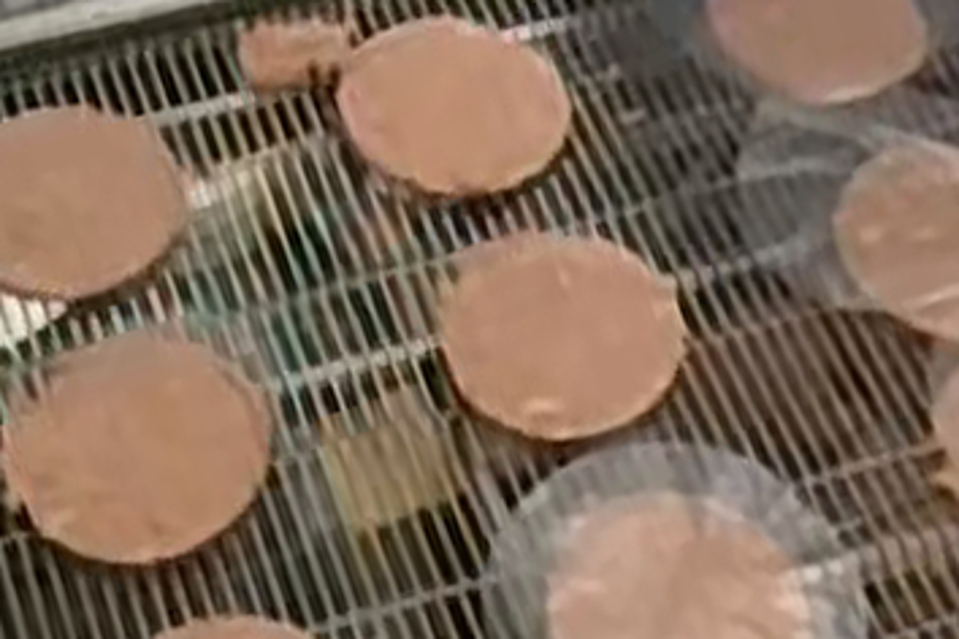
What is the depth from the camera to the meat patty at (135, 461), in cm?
69.2
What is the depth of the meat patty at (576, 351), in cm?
72.6
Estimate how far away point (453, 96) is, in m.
0.77
